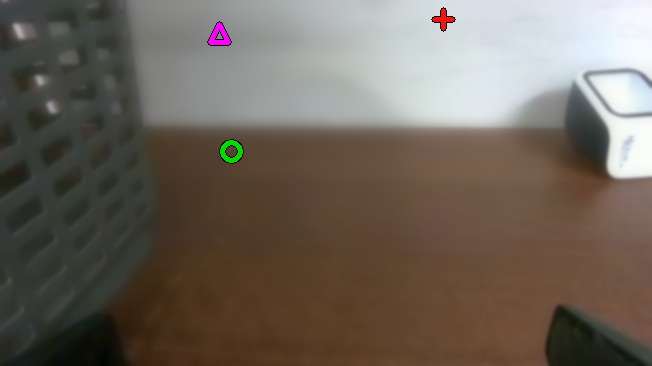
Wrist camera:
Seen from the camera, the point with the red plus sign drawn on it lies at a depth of 55 cm.
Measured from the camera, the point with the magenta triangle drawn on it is 61 cm away.
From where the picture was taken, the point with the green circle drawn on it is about 60 cm away.
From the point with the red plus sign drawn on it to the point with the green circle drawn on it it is 33 cm.
